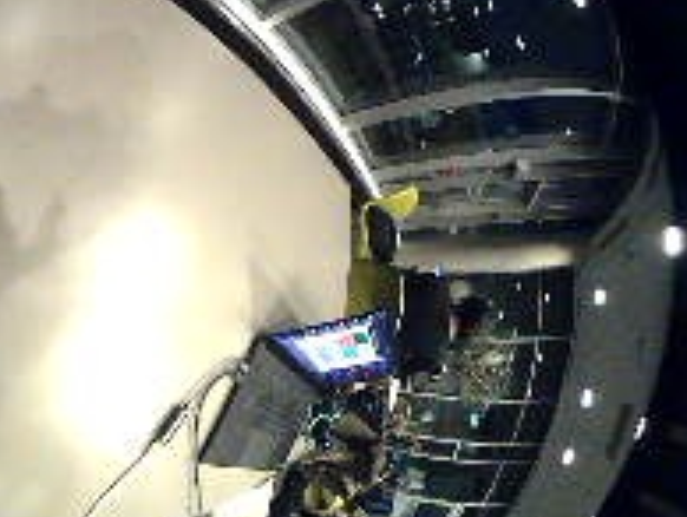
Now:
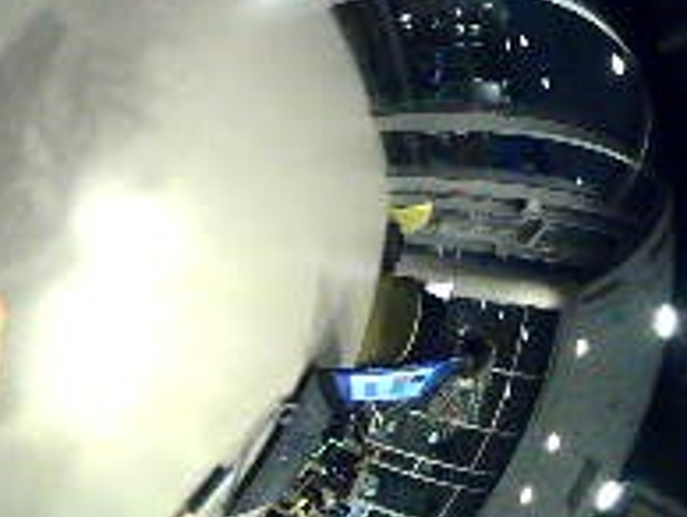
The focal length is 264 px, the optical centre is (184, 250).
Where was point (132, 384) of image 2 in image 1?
[91, 315]
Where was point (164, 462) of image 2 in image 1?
[122, 381]
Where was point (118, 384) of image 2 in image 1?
[82, 314]
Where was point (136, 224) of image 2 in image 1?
[83, 230]
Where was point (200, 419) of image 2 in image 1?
[145, 353]
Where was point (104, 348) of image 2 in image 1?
[72, 292]
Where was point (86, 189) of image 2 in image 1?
[57, 216]
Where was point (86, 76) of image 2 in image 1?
[50, 165]
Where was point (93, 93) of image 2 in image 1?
[55, 172]
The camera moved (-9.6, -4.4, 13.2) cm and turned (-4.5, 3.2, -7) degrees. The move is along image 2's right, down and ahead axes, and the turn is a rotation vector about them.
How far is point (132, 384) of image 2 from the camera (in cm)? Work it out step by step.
In image 1: (91, 315)
Lens distortion: too large to triangulate
Depth: about 14.9 cm
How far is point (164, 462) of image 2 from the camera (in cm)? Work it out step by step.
In image 1: (122, 381)
Lens distortion: too large to triangulate
Depth: about 17.9 cm
